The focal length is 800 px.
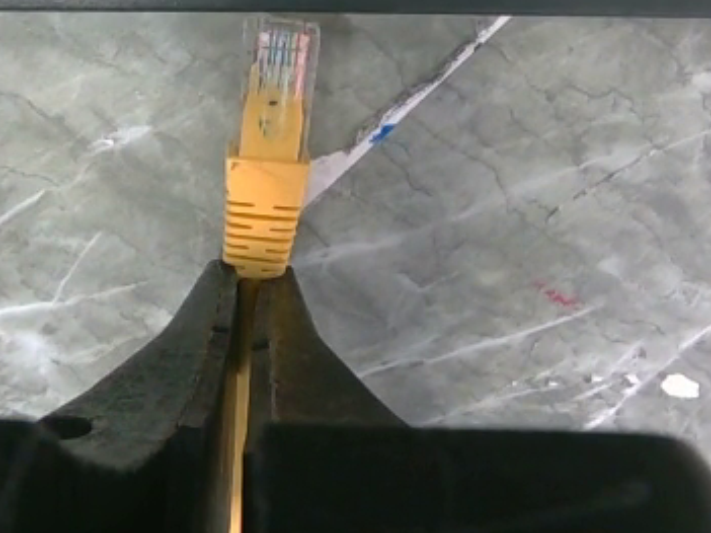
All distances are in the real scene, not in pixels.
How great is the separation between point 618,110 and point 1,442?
127 mm

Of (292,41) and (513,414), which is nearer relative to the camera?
(292,41)

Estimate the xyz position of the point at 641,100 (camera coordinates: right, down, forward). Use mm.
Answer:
(49, -29, 139)

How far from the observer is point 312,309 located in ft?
0.51

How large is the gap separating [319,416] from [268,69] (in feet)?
0.19

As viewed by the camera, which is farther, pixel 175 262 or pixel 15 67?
pixel 175 262

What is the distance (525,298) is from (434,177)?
0.105 feet

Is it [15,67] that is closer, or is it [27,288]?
[15,67]

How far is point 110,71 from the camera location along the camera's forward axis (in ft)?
0.42

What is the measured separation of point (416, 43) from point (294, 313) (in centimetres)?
5.0

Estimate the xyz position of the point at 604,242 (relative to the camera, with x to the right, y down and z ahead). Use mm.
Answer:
(46, -5, 153)

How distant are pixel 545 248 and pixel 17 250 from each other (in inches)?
3.90

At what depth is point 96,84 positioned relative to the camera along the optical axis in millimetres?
130

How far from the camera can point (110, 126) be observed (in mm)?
134

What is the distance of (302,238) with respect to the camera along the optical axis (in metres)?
0.15

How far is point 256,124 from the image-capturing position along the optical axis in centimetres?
12.1

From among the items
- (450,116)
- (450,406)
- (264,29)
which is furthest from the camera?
(450,406)

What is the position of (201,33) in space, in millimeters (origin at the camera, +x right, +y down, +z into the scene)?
(-25, -38, 127)

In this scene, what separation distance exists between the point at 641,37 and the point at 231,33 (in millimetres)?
68

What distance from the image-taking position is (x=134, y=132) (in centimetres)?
13.5

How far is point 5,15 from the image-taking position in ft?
0.40

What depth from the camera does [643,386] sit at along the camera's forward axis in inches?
6.73

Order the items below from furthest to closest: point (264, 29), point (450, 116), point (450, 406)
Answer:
point (450, 406)
point (450, 116)
point (264, 29)
